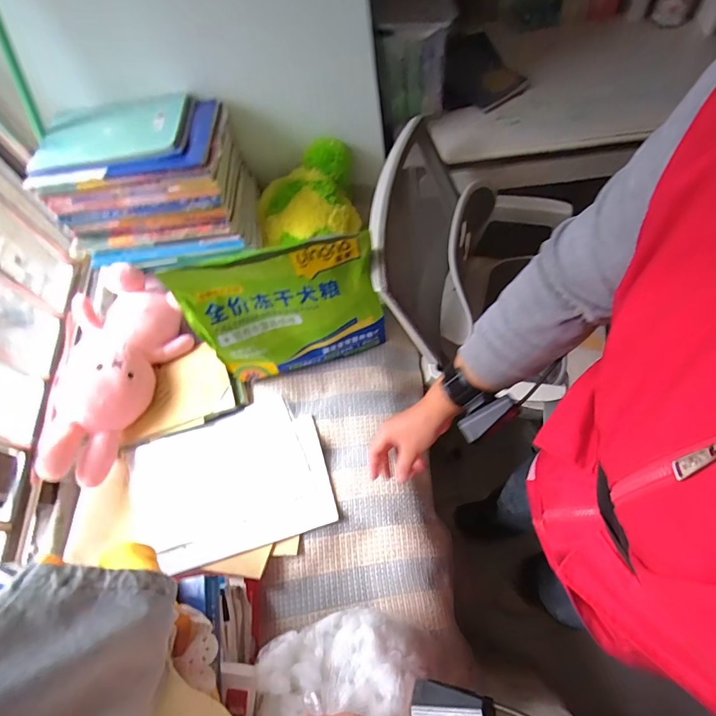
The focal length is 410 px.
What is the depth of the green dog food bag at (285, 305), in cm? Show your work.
Edges: (161, 282), (369, 236)
Physical span: about 36.8 cm
Apparent span = sqrt((369 - 161)^2 + (282 - 236)^2) = 213 px
Depth = focal length * physical span / apparent span = 410 * 36.8 / 213 = 70.8 cm
